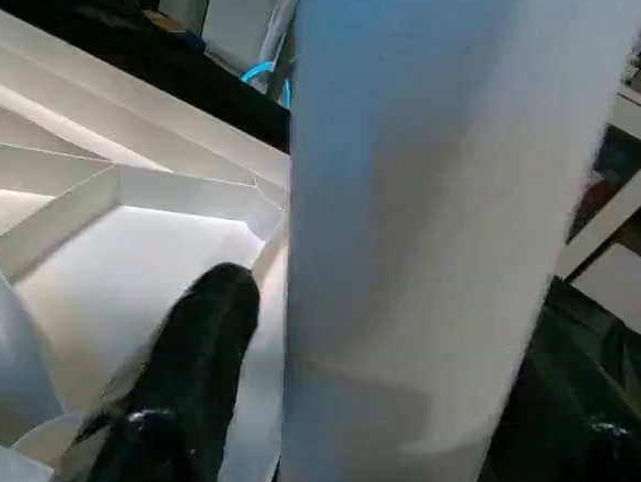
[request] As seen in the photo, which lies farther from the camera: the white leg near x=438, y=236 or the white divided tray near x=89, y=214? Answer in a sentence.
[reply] That would be the white divided tray.
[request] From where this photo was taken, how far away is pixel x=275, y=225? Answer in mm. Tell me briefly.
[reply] 326 millimeters or so.
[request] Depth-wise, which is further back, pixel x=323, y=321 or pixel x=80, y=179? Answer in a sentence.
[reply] That's pixel x=80, y=179.
